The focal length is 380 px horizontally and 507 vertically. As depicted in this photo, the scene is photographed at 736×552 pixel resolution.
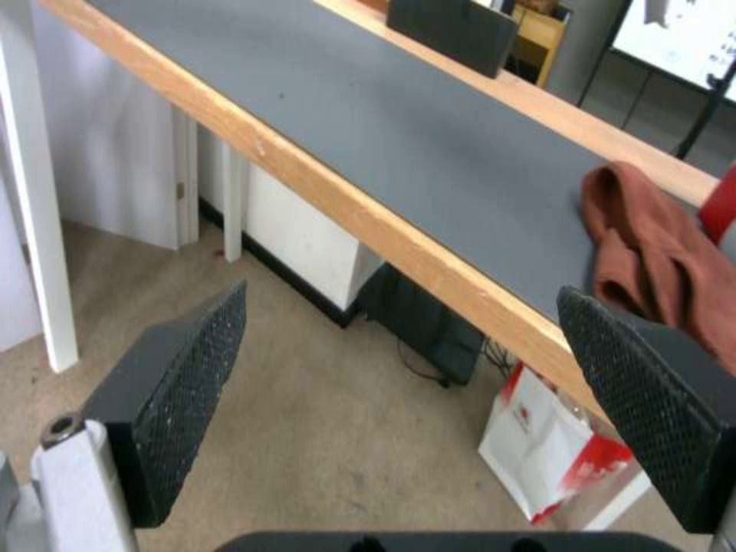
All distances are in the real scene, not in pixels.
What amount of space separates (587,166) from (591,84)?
232.9 centimetres

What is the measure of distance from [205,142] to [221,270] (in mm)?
326

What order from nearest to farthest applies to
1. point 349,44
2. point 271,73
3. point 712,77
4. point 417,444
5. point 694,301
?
1. point 694,301
2. point 271,73
3. point 349,44
4. point 417,444
5. point 712,77

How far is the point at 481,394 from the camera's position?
1.195m

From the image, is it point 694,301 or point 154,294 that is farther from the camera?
point 154,294

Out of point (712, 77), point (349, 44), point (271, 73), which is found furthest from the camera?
point (712, 77)

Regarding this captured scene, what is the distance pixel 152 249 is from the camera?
120.0 centimetres

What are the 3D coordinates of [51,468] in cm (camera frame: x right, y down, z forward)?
(-5.1, 2.3, 6.0)

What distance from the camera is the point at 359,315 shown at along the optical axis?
1.276m

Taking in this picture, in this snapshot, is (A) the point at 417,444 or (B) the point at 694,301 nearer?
(B) the point at 694,301

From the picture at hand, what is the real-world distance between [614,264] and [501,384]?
1.062m

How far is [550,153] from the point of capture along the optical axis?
0.454 m

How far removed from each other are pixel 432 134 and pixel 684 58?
86.29 inches

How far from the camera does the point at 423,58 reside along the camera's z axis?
0.619 metres

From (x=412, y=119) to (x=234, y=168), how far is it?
93.2cm

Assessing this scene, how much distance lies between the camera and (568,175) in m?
0.418

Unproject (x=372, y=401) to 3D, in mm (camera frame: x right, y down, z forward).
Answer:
(15, 261, 1063)

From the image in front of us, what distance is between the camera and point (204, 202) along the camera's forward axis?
134.5 cm

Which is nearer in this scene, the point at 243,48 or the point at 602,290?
the point at 602,290

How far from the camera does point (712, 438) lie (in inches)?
2.72

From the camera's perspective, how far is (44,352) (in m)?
0.897

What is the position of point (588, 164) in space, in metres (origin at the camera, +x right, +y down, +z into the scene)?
(0.282, -0.110, 0.474)

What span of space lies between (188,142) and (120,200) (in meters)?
0.253
